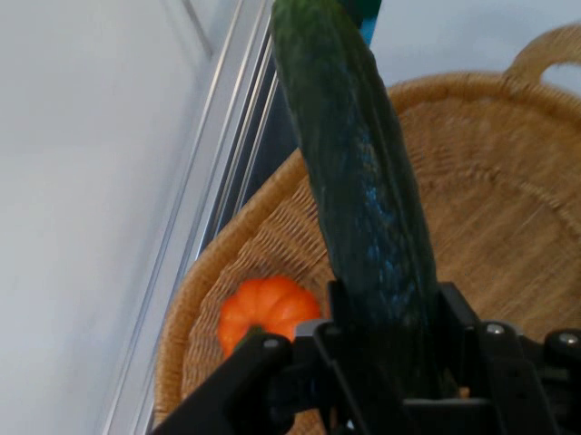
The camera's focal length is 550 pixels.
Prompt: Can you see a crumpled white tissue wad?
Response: No

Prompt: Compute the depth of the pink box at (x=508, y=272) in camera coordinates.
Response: I'd need a view that shows the pink box, and this one doesn't.

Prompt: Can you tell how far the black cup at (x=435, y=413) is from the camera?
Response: I can't spot any black cup.

Prompt: Point to a cucumber.
Response: (x=364, y=208)

